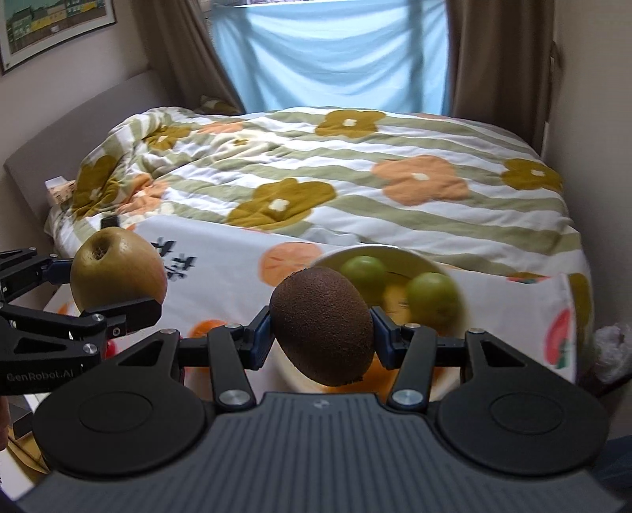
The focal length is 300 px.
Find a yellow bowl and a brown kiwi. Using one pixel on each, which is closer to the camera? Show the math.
Yellow bowl: at (464, 311), depth ≈ 26.7 cm
Brown kiwi: at (322, 325), depth ≈ 11.5 cm
Comparison: 11.5 < 26.7
Closer to the camera: brown kiwi
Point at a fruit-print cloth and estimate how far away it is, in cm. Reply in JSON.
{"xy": [236, 268], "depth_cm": 39.4}
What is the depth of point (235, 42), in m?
1.39
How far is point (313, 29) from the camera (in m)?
1.26
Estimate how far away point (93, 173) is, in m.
0.91
